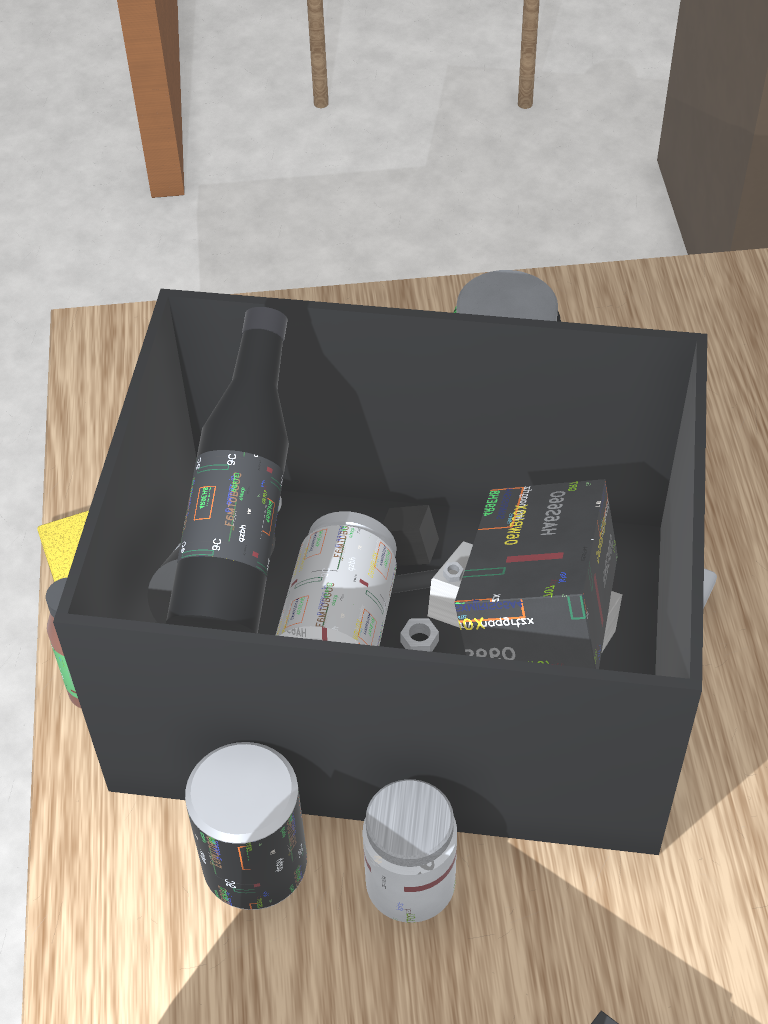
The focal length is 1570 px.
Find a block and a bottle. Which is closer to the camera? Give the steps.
Block: at (412, 534), depth ≈ 123.4 cm
Bottle: at (235, 490), depth ≈ 102.9 cm
Compare the depths: 102.9 < 123.4
Answer: bottle
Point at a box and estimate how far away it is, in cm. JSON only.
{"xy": [540, 575], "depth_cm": 105.2}
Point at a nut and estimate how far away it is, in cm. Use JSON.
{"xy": [453, 567], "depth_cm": 113.8}
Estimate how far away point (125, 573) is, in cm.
111.2
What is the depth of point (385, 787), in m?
1.037
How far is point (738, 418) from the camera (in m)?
1.365
